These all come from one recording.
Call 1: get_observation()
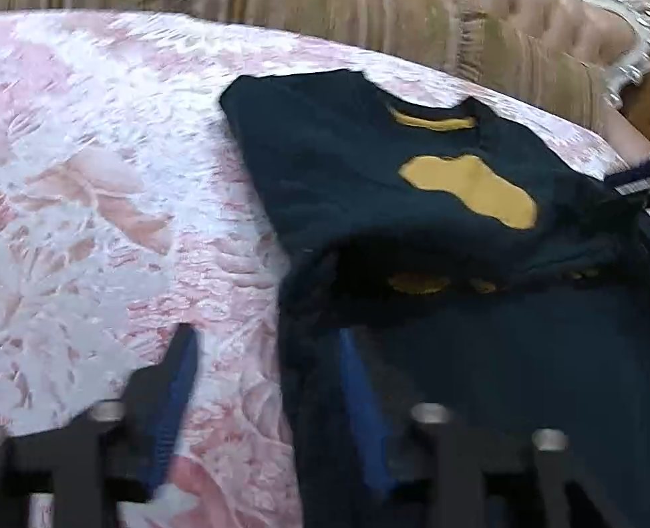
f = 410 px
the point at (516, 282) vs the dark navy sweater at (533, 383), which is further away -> The point at (516, 282).
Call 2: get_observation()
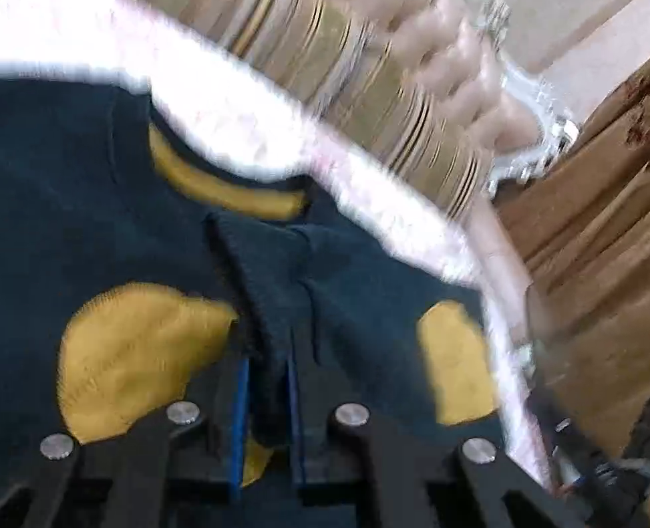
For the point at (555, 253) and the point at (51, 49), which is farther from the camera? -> The point at (555, 253).
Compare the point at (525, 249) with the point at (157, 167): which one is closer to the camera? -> The point at (157, 167).
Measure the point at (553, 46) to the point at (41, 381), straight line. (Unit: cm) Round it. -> ~162 centimeters.
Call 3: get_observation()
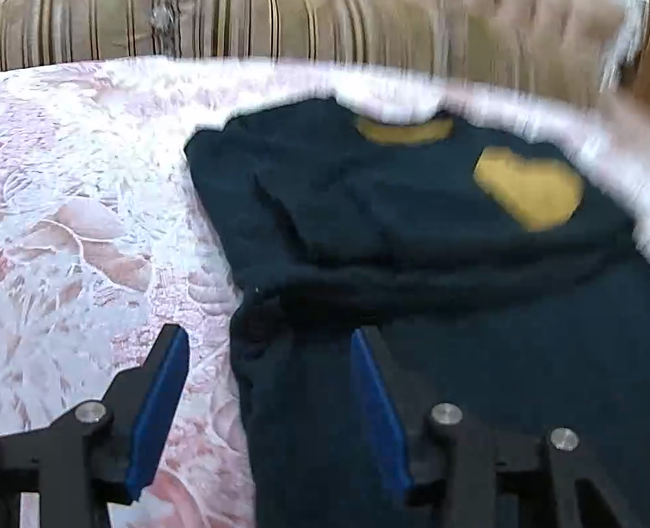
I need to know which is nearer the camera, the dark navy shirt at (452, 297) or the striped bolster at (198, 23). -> The dark navy shirt.
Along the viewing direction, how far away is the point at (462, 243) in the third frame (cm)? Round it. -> ~22 centimeters.
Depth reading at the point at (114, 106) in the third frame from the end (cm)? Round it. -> ~23 centimeters.
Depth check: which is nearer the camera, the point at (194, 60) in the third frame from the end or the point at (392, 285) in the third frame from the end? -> The point at (392, 285) in the third frame from the end.
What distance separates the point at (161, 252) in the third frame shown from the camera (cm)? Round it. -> ~21 centimeters.
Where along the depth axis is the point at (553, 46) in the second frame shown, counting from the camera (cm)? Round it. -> ~117 centimeters.
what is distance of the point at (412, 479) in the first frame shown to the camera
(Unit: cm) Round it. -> ~7 centimeters.
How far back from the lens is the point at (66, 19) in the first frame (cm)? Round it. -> ~30 centimeters.
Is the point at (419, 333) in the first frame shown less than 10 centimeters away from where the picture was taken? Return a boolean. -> False
